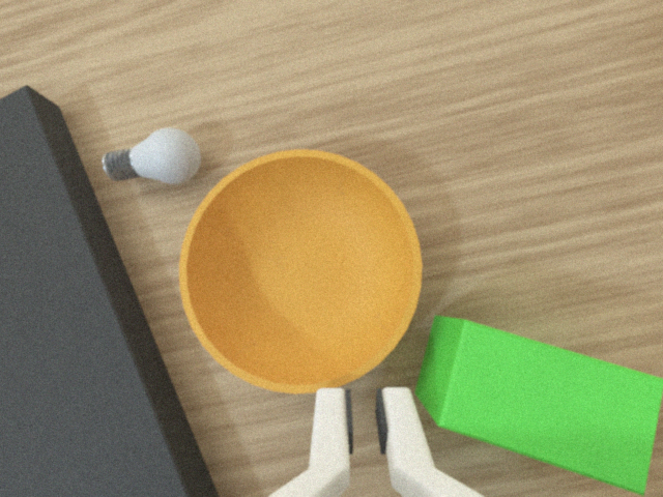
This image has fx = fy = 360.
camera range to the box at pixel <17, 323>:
14.5 cm
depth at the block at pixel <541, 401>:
11.2 cm
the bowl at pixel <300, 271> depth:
16.0 cm
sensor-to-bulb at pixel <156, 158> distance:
15.1 cm
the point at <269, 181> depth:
15.4 cm
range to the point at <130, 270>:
16.8 cm
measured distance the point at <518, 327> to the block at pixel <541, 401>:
4.9 cm
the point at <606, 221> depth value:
16.2 cm
